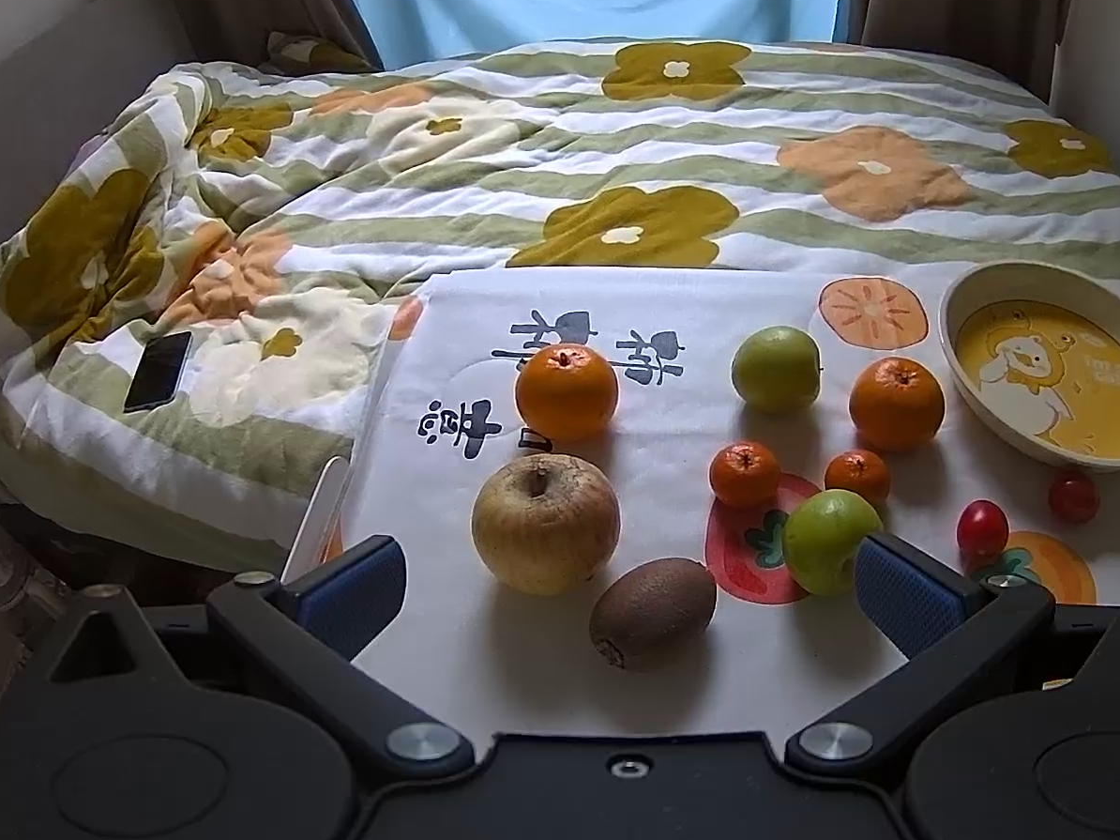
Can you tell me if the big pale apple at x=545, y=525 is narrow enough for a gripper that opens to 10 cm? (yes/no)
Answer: Yes.
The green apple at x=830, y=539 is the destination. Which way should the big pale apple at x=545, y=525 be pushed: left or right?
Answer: right
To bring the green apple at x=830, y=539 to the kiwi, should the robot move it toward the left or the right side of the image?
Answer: left
